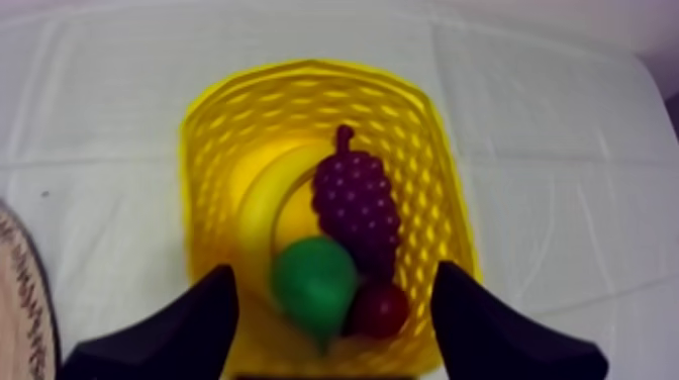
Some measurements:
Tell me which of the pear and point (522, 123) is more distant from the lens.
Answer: Point (522, 123).
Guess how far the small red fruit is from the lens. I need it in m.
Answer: About 0.253 m.
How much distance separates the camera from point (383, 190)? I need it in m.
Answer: About 0.291 m.
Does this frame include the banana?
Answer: Yes.
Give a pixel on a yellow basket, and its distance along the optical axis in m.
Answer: (302, 90), 0.278 m
